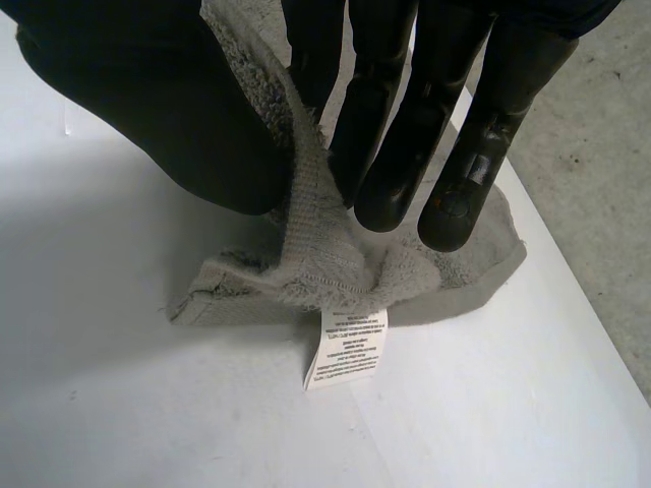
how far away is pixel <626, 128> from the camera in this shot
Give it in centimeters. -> 52.6 centimeters.
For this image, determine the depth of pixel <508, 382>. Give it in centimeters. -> 28.2 centimeters.
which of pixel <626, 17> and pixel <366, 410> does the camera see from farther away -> Pixel <626, 17>.
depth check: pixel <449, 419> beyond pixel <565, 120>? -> No.
